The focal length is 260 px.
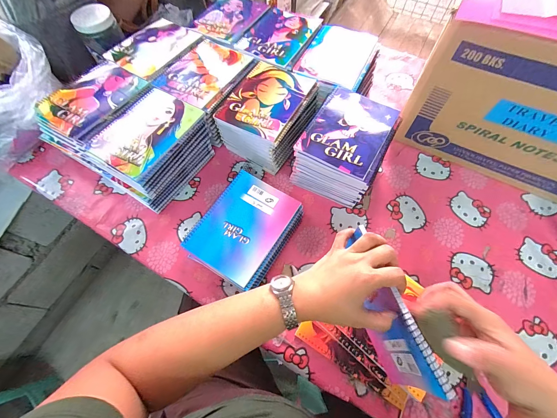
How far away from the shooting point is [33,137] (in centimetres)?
64.2

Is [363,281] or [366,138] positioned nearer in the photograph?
[363,281]

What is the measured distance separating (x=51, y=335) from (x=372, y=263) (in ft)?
4.53

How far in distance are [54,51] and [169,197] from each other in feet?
1.61

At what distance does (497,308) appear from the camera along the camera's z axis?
48.4cm

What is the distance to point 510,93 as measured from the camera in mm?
451

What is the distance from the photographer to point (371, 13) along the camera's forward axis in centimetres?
135.0

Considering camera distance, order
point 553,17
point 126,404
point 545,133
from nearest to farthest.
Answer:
point 126,404 → point 553,17 → point 545,133

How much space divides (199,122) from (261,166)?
0.546 ft

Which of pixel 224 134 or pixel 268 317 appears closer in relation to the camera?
pixel 268 317

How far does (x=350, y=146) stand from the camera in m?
0.51

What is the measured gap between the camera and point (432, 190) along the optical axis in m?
0.60

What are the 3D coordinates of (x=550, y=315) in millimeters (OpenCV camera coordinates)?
(499, 195, 476)

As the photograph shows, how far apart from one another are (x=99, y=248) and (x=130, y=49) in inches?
34.40

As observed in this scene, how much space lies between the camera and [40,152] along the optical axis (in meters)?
0.66

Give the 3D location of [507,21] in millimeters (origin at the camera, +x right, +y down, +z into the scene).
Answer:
(332, -272, 376)

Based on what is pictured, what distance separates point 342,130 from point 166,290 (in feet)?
3.62

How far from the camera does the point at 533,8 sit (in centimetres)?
37.1

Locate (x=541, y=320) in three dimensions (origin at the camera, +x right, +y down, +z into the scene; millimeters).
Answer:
(479, 203, 472)

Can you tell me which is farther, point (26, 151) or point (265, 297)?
point (26, 151)

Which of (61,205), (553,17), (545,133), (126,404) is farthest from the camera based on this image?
(61,205)

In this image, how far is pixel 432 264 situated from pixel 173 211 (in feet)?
1.84

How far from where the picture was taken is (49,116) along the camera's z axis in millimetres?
561
